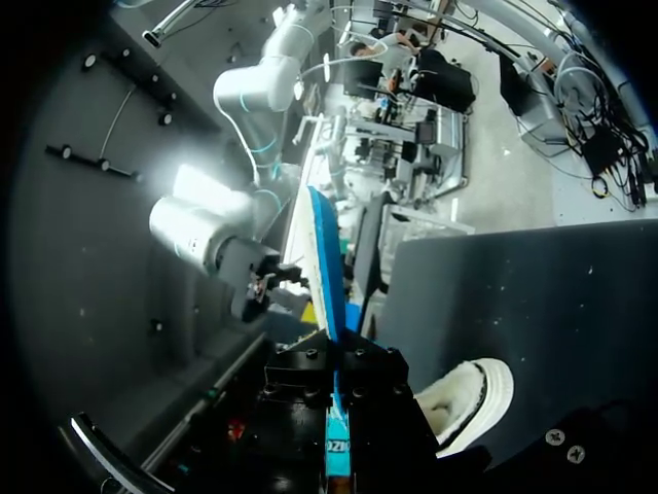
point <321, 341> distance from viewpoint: 9.5 centimeters
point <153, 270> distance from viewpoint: 196.0 centimeters
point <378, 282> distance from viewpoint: 135.8 centimeters
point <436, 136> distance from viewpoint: 153.7 centimeters
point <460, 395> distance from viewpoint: 16.3 centimeters
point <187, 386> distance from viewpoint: 223.0 centimeters
